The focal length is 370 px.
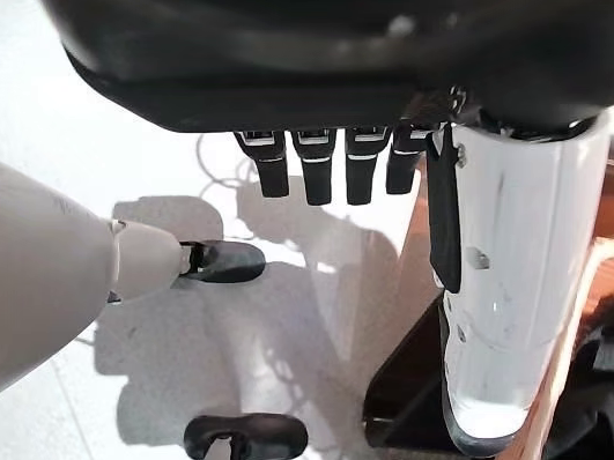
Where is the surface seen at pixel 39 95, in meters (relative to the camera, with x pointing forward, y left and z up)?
(0.583, 0.388, 0.197)

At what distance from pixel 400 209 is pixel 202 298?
0.354 metres

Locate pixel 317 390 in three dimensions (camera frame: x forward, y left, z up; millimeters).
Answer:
(596, -18, -252)

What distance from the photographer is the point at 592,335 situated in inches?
12.71

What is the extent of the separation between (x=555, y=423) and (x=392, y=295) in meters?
0.335

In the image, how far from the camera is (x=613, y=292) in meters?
0.324

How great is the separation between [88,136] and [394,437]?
63.2cm

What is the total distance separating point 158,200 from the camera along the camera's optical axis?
592mm

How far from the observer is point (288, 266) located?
0.607 m

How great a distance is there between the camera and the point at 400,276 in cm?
62.9

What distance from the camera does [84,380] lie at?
0.565 metres

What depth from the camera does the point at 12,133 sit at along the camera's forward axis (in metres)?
0.575

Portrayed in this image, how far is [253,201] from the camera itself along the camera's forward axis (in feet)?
2.004

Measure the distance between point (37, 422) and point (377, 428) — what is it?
1.581 ft

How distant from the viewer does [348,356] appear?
60.5 centimetres

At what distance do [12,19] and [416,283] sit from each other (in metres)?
0.740

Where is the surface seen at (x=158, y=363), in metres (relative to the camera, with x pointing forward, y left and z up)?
(0.575, 0.215, -0.196)

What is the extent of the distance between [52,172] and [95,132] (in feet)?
0.272
